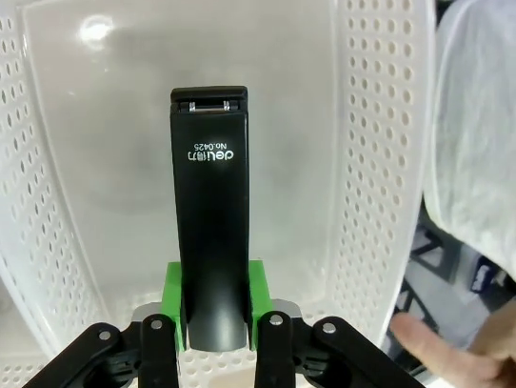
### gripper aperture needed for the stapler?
2.8 cm

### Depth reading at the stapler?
13.5 cm

